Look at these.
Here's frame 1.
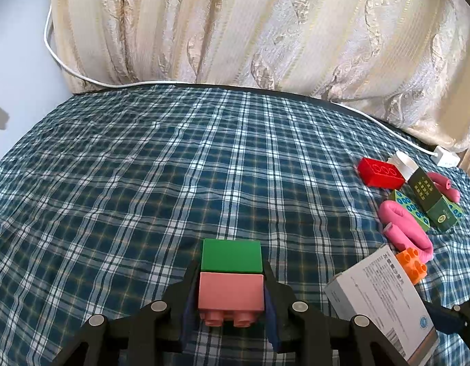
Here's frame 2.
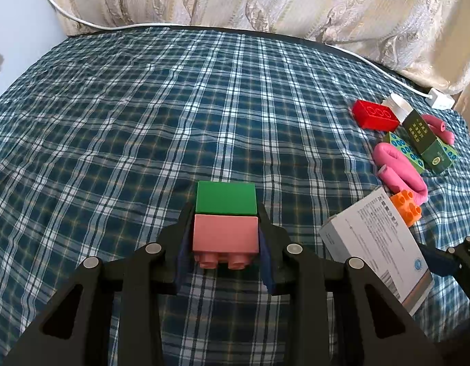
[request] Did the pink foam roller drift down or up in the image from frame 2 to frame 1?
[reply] down
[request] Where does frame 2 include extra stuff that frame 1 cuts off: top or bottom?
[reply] bottom
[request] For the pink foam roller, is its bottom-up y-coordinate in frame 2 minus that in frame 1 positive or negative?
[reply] positive
